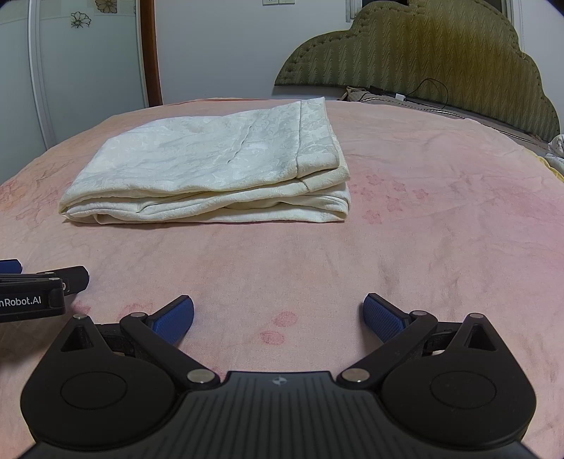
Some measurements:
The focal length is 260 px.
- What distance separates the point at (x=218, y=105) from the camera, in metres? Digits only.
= 0.597
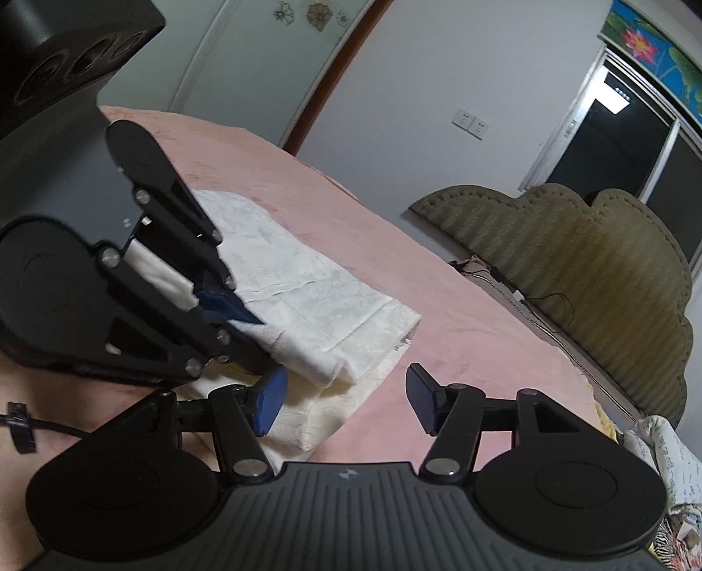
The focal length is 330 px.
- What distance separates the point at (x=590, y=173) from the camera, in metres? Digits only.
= 1.248
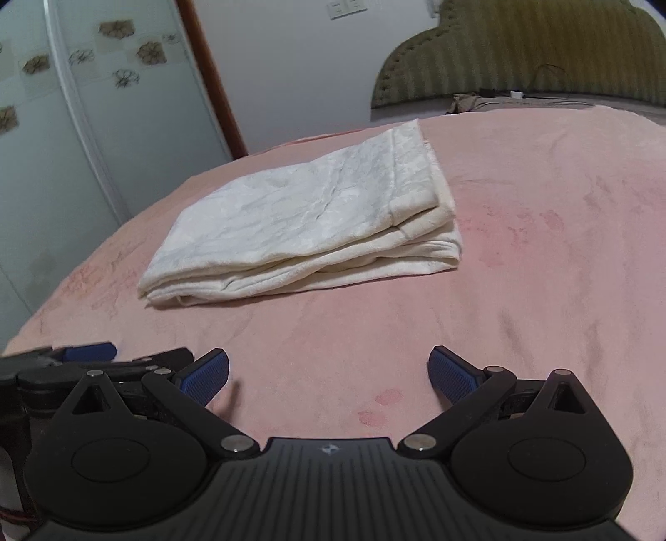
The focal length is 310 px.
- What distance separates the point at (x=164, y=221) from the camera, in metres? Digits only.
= 0.489
